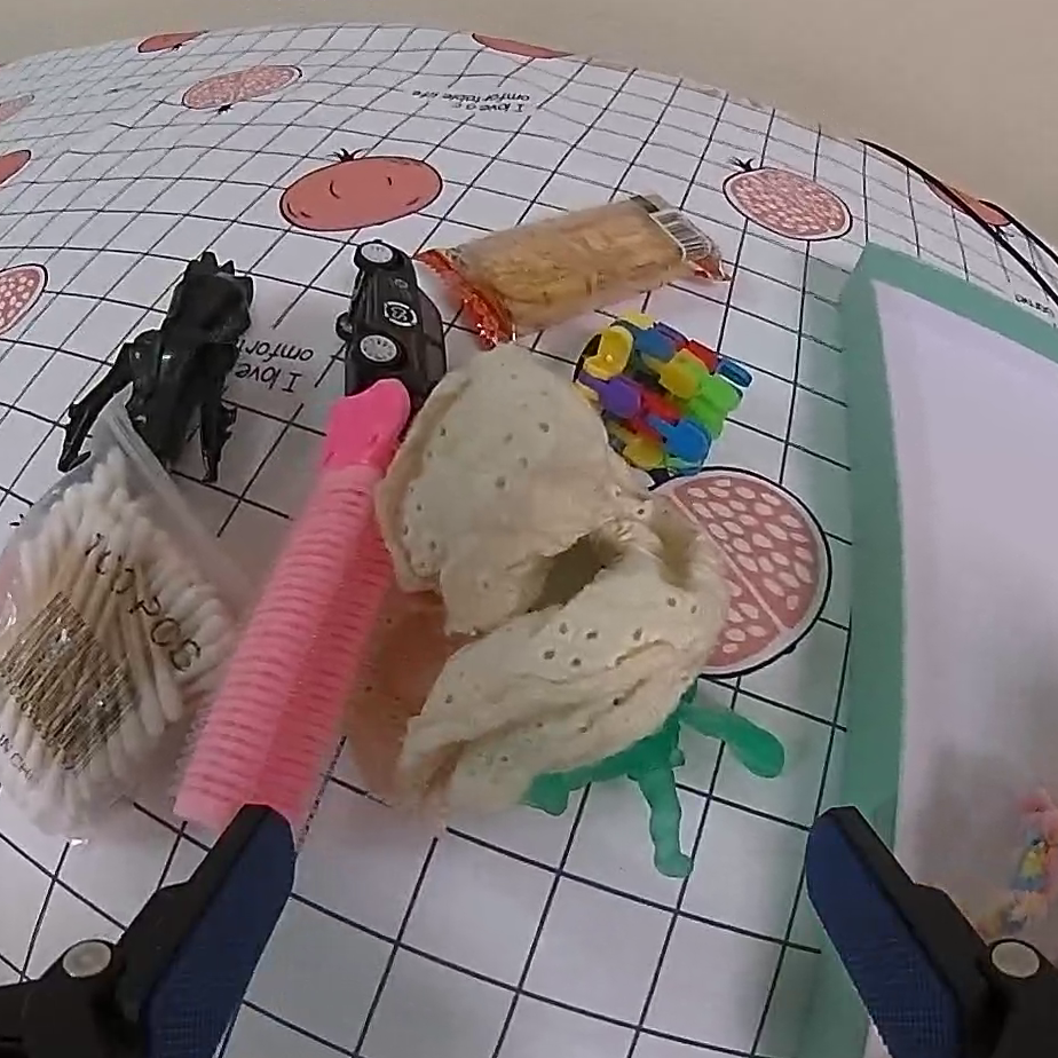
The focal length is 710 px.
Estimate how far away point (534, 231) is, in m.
0.209
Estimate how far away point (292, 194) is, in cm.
24.9
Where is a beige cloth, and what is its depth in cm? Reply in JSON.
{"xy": [590, 593], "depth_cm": 12.8}
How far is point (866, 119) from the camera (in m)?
0.340
